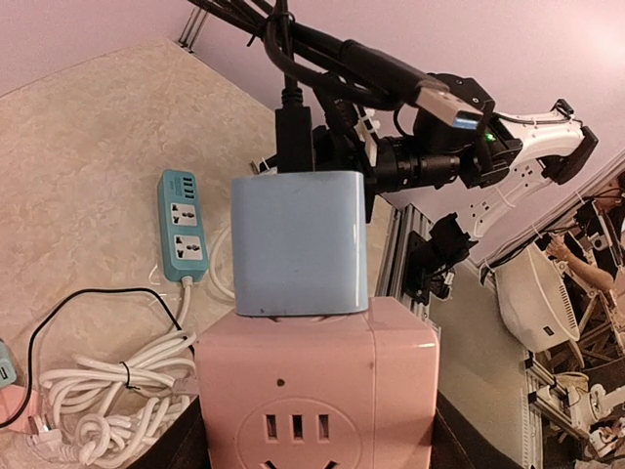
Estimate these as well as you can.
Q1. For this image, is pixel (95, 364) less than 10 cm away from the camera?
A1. no

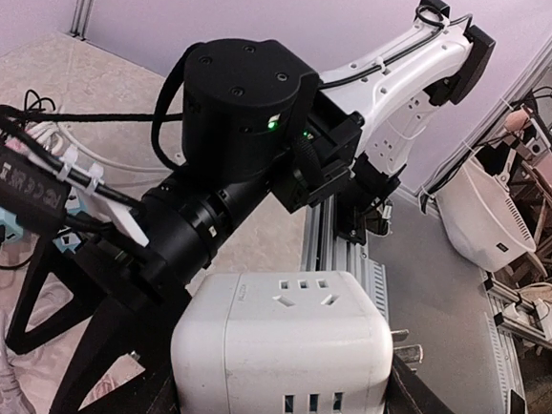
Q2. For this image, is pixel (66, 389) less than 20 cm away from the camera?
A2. yes

